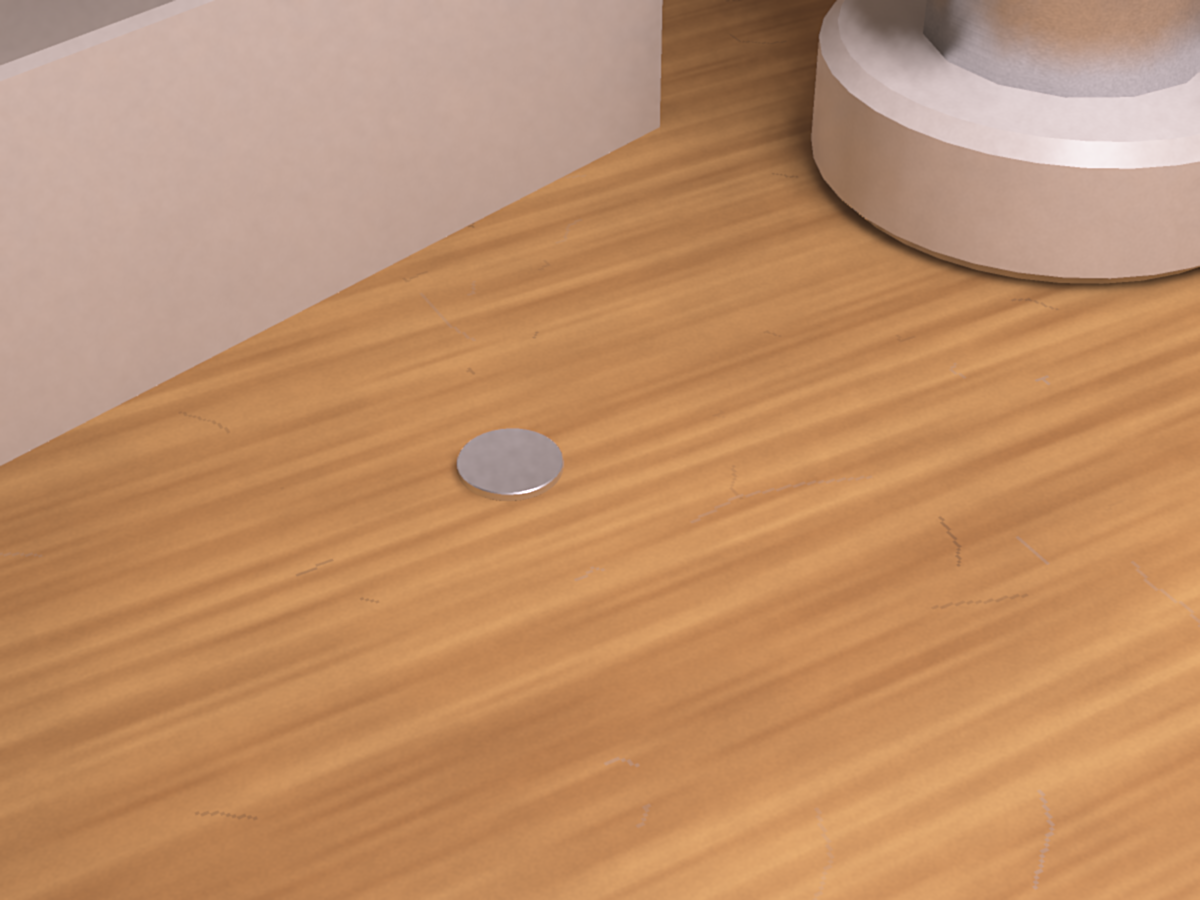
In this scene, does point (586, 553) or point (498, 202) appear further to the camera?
point (498, 202)

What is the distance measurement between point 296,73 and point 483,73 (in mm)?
54

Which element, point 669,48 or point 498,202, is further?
point 669,48

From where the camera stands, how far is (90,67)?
13.00 inches

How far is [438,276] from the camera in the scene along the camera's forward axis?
0.41 metres

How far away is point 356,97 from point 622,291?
7.1cm

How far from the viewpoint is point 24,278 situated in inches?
13.37

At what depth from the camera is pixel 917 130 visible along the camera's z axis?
395mm

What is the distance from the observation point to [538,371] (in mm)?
379

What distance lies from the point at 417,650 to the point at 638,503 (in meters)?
0.06

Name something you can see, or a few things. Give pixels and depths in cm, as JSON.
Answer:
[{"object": "coin", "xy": [510, 464], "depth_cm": 35.1}]

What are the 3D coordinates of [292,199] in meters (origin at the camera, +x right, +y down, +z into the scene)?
(-0.064, -0.052, 0.380)

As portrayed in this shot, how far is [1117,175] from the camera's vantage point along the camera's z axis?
38.3 centimetres

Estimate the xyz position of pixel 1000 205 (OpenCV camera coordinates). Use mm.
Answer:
(86, -52, 393)

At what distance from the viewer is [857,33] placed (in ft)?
1.39

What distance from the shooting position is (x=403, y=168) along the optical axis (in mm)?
401

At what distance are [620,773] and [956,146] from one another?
0.17 meters

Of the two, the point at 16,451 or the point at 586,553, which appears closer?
the point at 586,553
